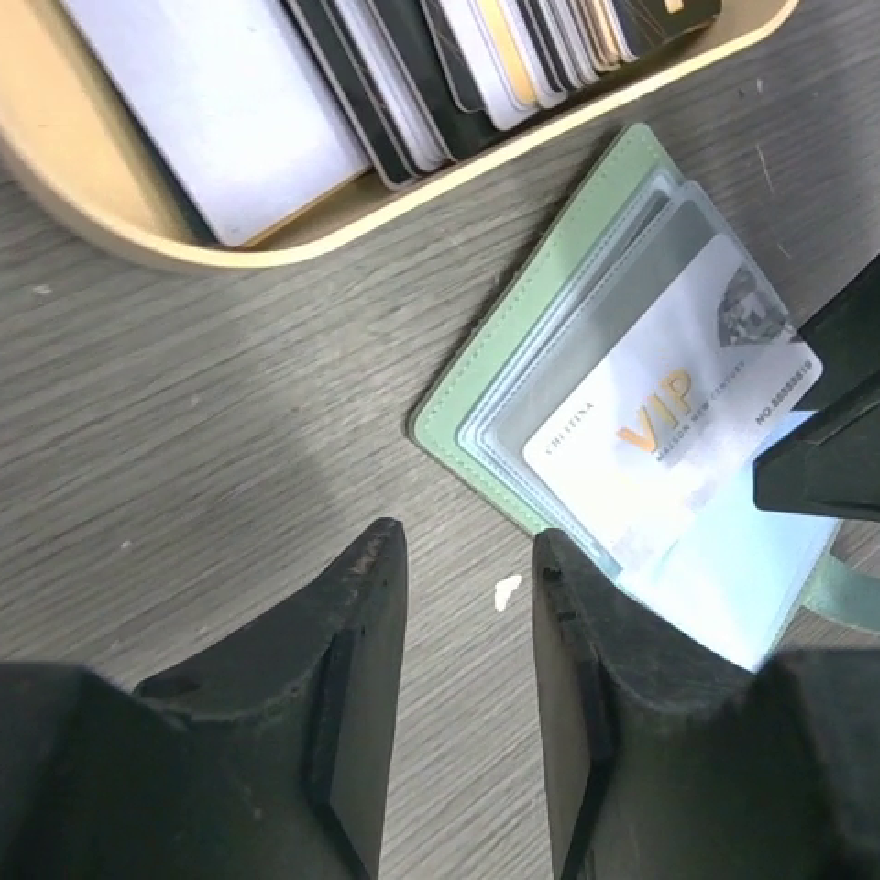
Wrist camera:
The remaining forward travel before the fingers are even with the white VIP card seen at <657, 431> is 7.1cm.
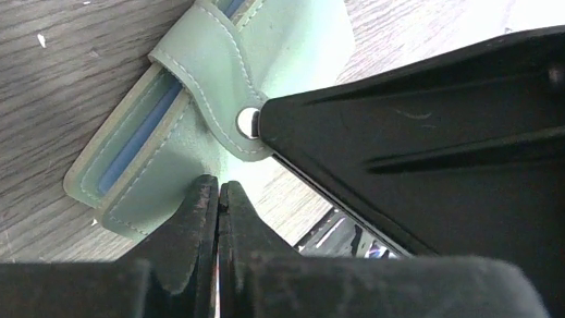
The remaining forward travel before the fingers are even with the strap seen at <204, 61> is 1.2cm.
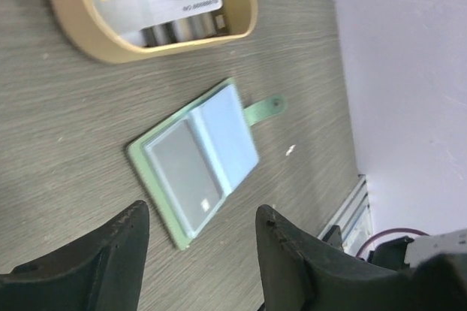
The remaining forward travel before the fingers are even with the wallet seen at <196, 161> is 11.3cm.
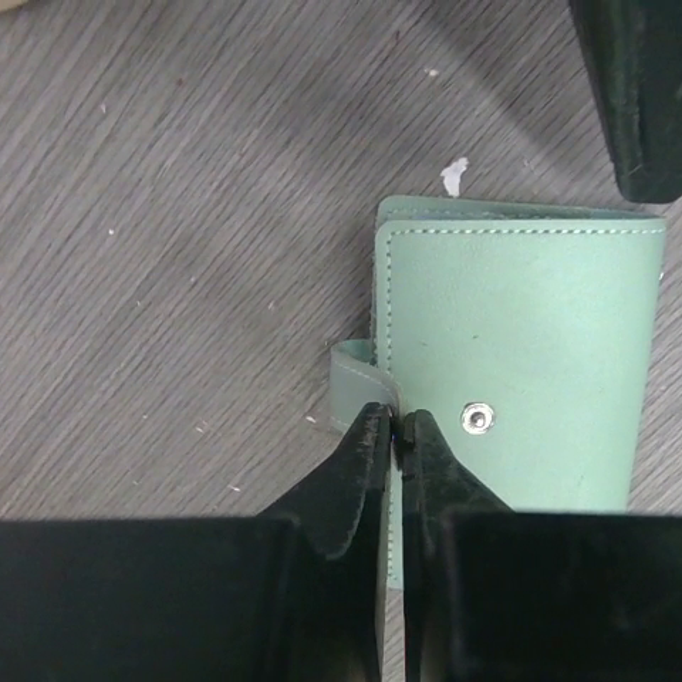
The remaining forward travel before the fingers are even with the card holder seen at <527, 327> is 2.1cm.
